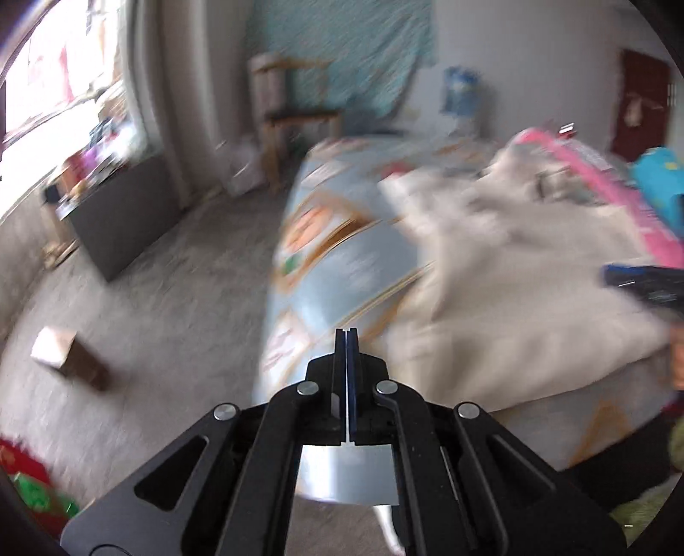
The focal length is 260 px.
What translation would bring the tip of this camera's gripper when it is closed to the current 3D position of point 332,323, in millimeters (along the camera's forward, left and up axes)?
(63, 8, -3)

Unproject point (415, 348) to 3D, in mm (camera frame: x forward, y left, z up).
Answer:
(148, -43, -45)

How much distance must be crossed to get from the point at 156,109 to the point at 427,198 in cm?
139.8

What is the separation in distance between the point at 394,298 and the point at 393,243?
0.072m

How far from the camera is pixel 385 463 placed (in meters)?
0.121

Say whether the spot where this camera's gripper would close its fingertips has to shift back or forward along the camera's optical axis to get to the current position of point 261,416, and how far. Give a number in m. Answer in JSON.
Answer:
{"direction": "back", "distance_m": 0.060}

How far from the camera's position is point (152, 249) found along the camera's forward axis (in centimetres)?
101.9

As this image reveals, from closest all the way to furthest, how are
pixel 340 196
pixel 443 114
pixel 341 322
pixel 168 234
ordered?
pixel 341 322, pixel 340 196, pixel 168 234, pixel 443 114

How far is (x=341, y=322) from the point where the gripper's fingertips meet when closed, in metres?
0.063

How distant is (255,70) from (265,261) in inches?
43.78

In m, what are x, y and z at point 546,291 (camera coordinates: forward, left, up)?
(0.186, -0.184, -0.017)

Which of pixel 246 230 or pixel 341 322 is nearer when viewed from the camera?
pixel 341 322

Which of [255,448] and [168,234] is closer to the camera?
[255,448]

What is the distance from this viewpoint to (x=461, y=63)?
134.7 cm

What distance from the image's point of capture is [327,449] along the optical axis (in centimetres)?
13.0

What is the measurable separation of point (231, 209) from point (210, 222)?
13.7 centimetres

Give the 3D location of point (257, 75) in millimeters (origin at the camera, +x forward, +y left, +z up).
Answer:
(1149, 502, 1150)

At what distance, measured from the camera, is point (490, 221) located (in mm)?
239

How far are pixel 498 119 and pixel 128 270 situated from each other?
8.818 feet

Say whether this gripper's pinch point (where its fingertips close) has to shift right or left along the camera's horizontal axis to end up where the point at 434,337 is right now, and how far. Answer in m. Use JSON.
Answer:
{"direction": "right", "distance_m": 0.056}

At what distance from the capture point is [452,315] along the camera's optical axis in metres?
0.164

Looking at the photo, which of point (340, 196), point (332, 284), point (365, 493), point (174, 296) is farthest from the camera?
point (174, 296)

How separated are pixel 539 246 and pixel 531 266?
6.7 centimetres

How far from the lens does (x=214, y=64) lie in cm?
100.0

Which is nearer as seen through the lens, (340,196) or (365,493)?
(365,493)

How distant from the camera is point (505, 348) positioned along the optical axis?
14.9 centimetres

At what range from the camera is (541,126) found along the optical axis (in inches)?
61.87
